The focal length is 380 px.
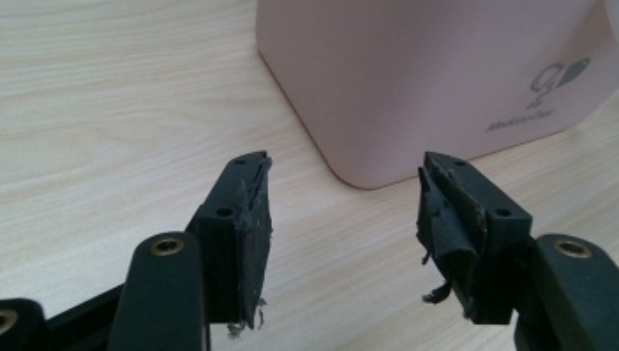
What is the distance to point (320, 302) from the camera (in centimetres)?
16.2

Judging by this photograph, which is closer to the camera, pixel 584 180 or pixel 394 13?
pixel 394 13

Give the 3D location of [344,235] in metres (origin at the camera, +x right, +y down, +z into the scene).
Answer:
(0.017, 0.029, 0.185)

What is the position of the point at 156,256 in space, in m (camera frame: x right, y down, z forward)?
(-0.027, 0.014, 0.068)

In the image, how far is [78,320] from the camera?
2.54 inches

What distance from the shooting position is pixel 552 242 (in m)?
0.07

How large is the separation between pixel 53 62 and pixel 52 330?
0.21 m

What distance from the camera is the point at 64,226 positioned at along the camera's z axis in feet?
0.53

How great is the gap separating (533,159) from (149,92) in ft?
0.79

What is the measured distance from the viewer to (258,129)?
0.22m

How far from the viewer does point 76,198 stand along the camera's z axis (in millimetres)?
171

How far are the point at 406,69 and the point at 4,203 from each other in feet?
0.58

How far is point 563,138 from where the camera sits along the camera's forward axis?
26.6 cm

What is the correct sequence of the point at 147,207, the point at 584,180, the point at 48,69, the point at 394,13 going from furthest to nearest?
the point at 584,180 > the point at 48,69 > the point at 147,207 > the point at 394,13

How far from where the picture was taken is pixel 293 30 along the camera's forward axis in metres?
0.20

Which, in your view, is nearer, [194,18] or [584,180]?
[584,180]

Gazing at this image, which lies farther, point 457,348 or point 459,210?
point 457,348

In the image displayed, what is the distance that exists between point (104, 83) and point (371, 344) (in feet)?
0.65

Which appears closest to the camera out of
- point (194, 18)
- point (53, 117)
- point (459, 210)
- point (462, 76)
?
point (459, 210)

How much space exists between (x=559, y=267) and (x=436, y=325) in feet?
0.37

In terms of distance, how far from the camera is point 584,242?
6.9 centimetres

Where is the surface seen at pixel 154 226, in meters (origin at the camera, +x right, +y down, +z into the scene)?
(-0.068, 0.022, 0.170)

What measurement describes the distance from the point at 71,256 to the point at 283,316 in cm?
8.9
